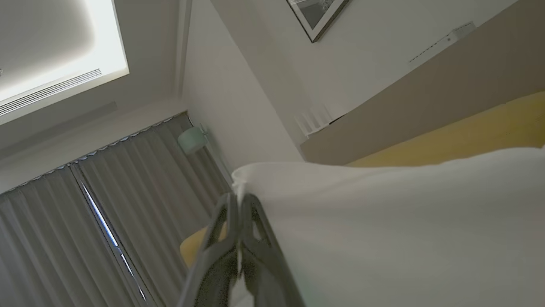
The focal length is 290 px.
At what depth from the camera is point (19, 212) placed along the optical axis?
9.030ft

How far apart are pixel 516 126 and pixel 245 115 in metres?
1.815

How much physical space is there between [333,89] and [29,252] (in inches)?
131.90

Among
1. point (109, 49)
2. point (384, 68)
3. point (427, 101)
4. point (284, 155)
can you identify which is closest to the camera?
point (427, 101)

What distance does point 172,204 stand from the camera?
130.32 inches

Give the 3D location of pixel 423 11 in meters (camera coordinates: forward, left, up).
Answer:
(1.244, -0.587, 0.552)

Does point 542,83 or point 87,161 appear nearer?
point 542,83

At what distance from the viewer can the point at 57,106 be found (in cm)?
257.1

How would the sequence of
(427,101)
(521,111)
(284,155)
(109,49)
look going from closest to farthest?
(521,111), (427,101), (284,155), (109,49)

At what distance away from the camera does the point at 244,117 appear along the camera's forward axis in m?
2.336

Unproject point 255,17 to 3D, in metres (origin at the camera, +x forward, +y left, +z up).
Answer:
(2.066, 0.121, 0.927)

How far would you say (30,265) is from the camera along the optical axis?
2655 mm

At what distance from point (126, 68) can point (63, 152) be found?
128.2 cm

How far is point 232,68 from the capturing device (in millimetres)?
2150

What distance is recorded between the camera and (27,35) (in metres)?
1.903

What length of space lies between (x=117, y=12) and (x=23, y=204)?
2318mm

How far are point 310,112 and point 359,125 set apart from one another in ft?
1.841

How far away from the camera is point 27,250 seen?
2.683m

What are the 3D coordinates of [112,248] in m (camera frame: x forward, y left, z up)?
(2.973, 1.761, -1.046)

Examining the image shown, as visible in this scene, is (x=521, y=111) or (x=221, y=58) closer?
(x=521, y=111)

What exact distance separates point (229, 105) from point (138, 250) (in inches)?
77.01

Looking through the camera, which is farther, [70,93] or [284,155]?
[70,93]

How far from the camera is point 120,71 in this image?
8.791 feet
